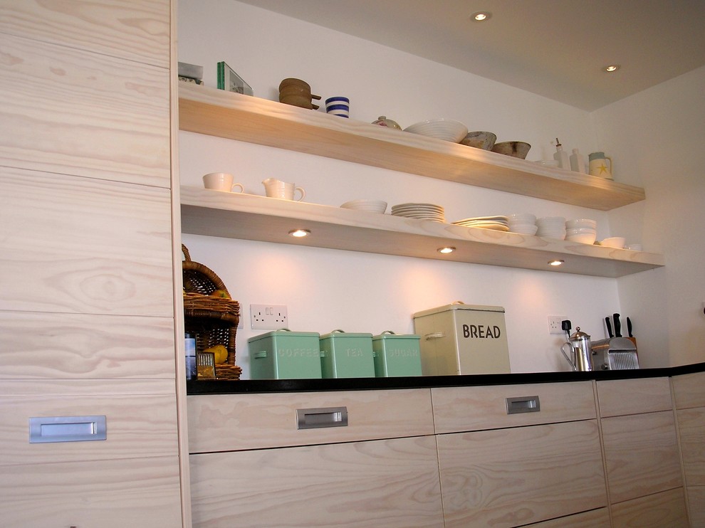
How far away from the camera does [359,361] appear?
247 cm

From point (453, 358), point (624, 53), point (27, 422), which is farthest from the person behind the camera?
point (624, 53)

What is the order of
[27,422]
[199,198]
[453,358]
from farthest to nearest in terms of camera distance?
[453,358], [199,198], [27,422]

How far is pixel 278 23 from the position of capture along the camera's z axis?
9.71 ft

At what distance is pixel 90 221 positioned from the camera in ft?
5.31

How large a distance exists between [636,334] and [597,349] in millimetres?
599

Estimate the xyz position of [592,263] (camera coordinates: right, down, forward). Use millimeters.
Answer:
(1275, -2, 3582)

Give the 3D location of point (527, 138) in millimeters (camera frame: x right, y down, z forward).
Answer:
(993, -714, 3824)

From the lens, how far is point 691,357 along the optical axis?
3611mm

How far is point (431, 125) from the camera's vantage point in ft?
9.93

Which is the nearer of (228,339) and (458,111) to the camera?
(228,339)

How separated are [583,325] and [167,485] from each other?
280cm

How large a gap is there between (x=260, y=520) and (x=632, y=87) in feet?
11.0

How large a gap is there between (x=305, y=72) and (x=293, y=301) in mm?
1038

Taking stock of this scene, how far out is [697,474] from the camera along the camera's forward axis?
2.97 meters

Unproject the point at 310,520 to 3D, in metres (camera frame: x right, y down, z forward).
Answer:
(-0.11, 0.70, 1.85)

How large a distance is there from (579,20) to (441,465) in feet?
7.27

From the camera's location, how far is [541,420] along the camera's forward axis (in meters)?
2.52

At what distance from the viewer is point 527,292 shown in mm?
3543

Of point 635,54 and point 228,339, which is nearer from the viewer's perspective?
point 228,339

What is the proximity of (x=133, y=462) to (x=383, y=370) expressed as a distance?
121cm

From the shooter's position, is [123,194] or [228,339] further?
[228,339]

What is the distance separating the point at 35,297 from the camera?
4.98ft
